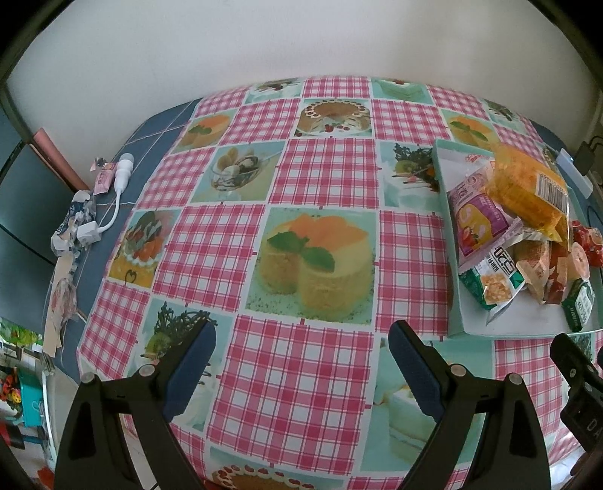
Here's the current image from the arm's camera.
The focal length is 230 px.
[INFO] point (x=392, y=436) camera distance: 130mm
[INFO] nearer item, point (x=292, y=213) vs point (x=264, y=379): point (x=264, y=379)
[INFO] point (x=271, y=89)-point (x=352, y=185) closer to camera: point (x=352, y=185)
